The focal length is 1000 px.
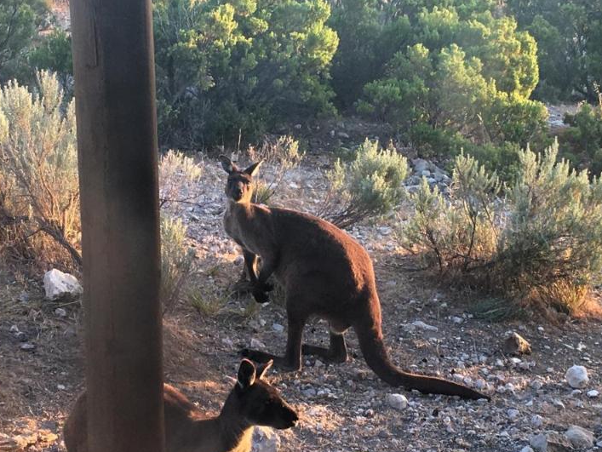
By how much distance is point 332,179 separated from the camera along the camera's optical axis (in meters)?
10.3

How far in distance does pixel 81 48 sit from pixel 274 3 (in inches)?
500

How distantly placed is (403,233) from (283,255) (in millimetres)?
2115

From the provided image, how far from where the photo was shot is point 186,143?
12833 millimetres

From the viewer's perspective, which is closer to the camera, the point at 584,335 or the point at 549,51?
the point at 584,335

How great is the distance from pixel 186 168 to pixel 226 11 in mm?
4446

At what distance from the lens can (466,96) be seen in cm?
1415

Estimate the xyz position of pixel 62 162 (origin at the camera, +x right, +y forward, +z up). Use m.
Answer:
(-2.02, 8.44, 0.54)

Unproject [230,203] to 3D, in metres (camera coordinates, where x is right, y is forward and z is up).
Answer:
(-0.58, 8.19, 0.18)

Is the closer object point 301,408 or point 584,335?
point 301,408

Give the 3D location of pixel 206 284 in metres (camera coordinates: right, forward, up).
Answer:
(-0.81, 8.54, -0.50)

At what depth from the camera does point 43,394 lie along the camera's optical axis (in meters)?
6.39

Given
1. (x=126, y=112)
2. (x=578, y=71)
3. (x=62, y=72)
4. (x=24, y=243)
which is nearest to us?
(x=126, y=112)

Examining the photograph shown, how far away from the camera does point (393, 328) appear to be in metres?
8.43

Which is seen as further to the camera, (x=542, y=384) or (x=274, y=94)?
(x=274, y=94)

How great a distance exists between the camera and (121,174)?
2.54 m

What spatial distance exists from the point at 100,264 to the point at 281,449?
12.9ft

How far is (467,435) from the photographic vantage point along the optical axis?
6707 millimetres

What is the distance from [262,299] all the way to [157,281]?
538 centimetres

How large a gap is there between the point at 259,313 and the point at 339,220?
2.12m

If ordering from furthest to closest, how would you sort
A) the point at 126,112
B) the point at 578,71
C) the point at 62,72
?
1. the point at 578,71
2. the point at 62,72
3. the point at 126,112

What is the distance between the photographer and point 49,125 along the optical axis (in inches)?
337

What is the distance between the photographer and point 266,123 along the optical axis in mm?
13461
